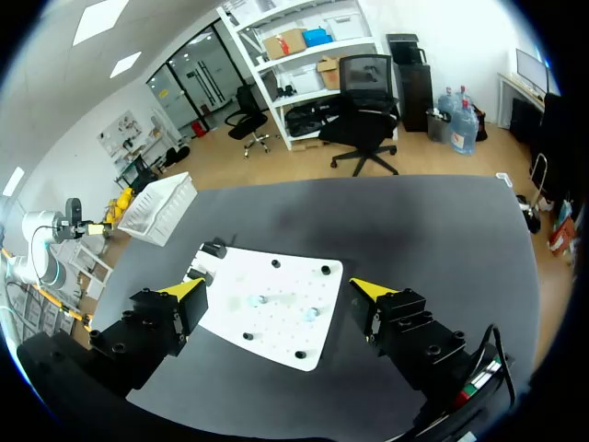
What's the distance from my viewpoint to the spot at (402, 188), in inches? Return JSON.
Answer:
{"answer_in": 12.1}
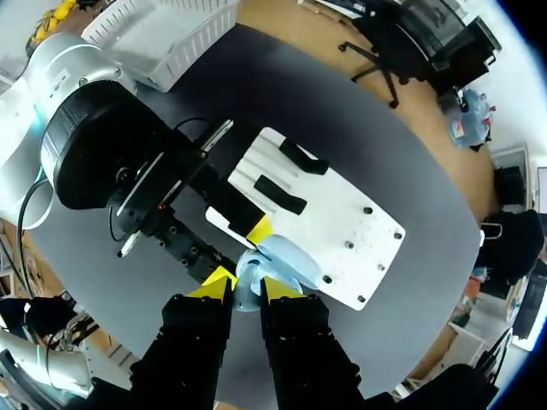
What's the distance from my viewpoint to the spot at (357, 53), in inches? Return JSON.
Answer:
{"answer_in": 45.8}
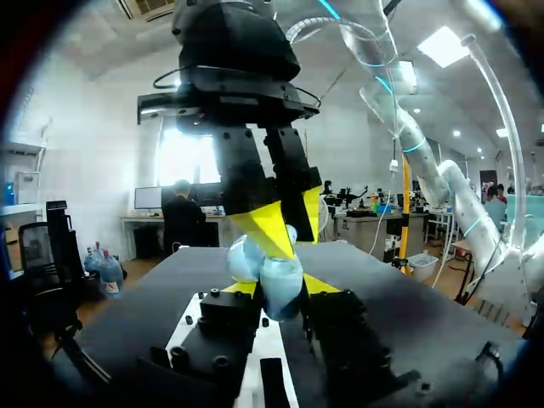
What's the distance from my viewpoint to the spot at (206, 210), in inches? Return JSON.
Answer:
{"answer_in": 89.9}
